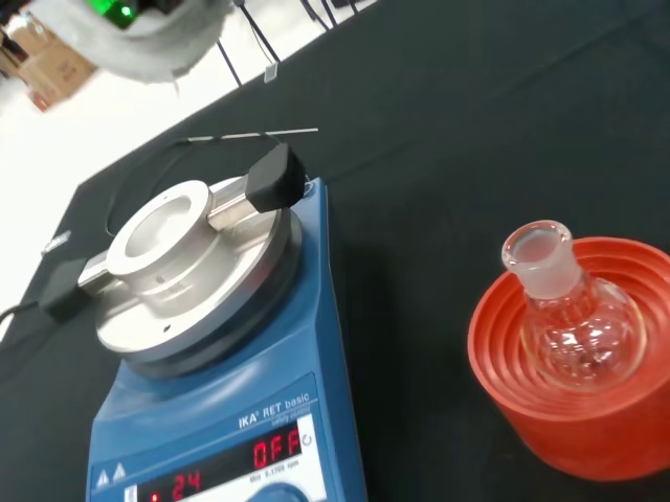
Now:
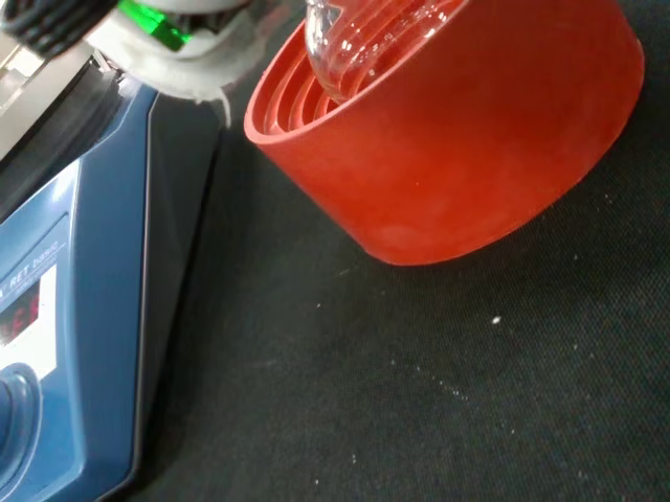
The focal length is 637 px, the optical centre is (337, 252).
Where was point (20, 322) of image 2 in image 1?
[278, 447]
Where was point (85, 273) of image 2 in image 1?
[334, 426]
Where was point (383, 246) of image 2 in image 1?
[553, 461]
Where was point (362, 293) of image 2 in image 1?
[529, 480]
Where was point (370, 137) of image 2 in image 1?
[584, 432]
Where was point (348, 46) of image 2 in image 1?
[556, 346]
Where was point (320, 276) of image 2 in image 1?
[489, 451]
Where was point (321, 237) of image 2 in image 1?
[483, 415]
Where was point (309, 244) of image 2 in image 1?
[472, 416]
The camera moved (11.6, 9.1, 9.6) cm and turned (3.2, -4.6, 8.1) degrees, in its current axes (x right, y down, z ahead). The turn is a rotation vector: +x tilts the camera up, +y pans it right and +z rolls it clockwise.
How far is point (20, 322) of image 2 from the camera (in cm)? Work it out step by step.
In image 1: (278, 447)
Lens distortion: small
With the camera's turn undone = (278, 447) rotated by (-3.2, 4.6, -8.1) degrees = (360, 489)
Parallax in x = 360 - 20 = 340 px
Pixels from centre = 360 - 337 = 23 px
Depth = (focal length * move right - pixels from centre * move ahead) / parallax = (637 * 11.6 - 23 * 9.6) / 340 = (7389.2 - 220.8) / 340 = 7168.4 / 340 = 21.1 cm
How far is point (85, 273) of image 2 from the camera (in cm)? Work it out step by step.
In image 1: (334, 426)
Lens distortion: small
With the camera's turn undone = (334, 426) rotated by (-3.2, 4.6, -8.1) degrees = (413, 461)
Parallax in x = 413 - 85 = 328 px
Pixels from centre = 413 - 337 = 76 px
Depth = (focal length * move right - pixels from centre * move ahead) / parallax = (637 * 11.6 - 76 * 9.6) / 328 = (7389.2 - 729.6) / 328 = 6659.6 / 328 = 20.3 cm
